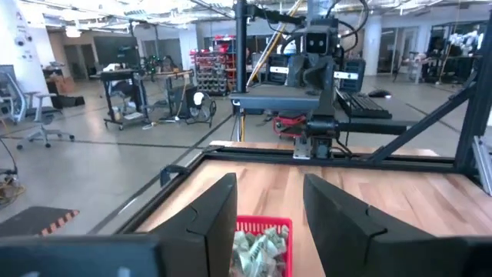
gap between jaw tips and the basket at pixel [262, 242] (centimeters)? Don't guess: give "missing" if it isn't shown.
Distance from the claw tips to the basket at pixel [262, 242] is estimated at 28.2 cm.
